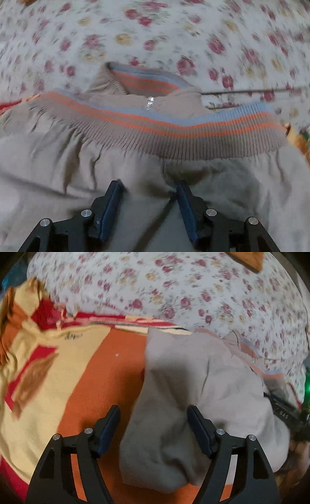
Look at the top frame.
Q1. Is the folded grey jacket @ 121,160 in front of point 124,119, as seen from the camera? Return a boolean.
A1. true

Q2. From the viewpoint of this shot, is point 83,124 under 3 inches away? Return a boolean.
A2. false

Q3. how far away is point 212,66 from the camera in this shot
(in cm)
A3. 19.3 centimeters

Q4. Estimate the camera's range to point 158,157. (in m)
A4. 0.122 meters

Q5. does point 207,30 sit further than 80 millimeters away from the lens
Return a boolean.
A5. true

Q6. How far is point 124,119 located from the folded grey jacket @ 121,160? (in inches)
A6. 1.9 inches

